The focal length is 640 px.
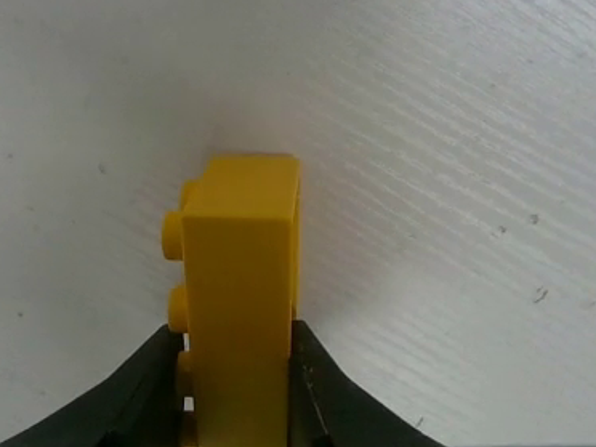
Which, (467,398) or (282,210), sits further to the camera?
(467,398)

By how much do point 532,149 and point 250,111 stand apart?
5.8 cm

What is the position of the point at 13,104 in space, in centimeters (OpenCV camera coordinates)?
(-6.1, -2.6, 13.4)

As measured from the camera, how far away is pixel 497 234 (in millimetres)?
140

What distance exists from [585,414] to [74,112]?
0.459 ft

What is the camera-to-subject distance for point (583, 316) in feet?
0.48

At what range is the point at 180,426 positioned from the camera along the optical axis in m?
0.12

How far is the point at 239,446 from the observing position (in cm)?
12.9

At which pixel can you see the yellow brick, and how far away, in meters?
[242,242], 0.110 meters

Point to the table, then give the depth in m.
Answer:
(511, 106), 0.130 m

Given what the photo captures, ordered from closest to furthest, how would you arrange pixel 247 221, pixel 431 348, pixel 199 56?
1. pixel 247 221
2. pixel 199 56
3. pixel 431 348

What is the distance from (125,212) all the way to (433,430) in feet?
0.31

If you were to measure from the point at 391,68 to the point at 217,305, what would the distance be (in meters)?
0.06

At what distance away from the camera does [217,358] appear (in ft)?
0.39

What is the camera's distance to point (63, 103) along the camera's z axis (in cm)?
13.3

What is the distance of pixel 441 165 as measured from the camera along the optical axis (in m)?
0.14

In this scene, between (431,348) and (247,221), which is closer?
(247,221)

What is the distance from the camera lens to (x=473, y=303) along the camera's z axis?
14.7cm

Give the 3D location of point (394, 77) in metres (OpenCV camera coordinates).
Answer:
(0.019, -0.029, 0.128)
